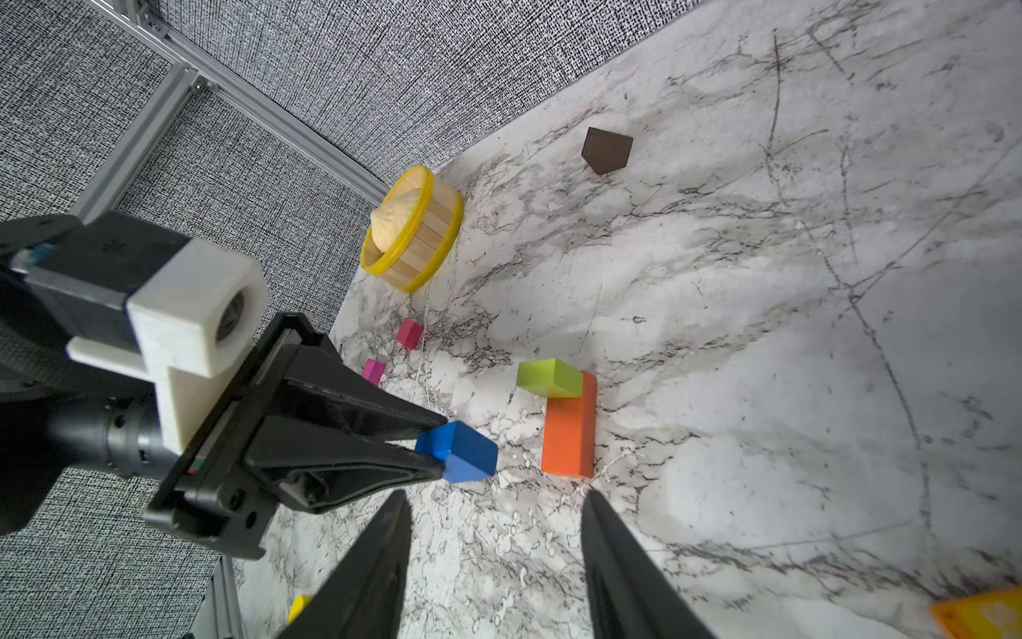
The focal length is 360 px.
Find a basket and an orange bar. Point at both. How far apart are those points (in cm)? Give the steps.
Basket: pixel (406, 267), depth ≈ 47.0 cm
Orange bar: pixel (569, 433), depth ≈ 22.0 cm
Gap across the image ≈ 20.4 cm
Depth gap = 47.0 - 22.0 = 25.0 cm
Distance = √(gap across the image² + depth gap²) = √(20.4² + 25.0²) = 32.3 cm
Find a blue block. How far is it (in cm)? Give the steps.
Position in the image: (466, 453)
Edge pixels: (425, 432), (493, 475)
Size in the image = √((493 - 425)² + (475 - 432)²) = 80 px
Actual size ≈ 3.8 cm
Depth = focal length · actual size / size in the image = 360 · 3.8 / 80 = 17.1 cm
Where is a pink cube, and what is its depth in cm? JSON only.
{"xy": [410, 334], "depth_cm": 43.4}
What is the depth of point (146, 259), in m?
0.107
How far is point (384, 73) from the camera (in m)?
0.565
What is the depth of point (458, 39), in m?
0.471
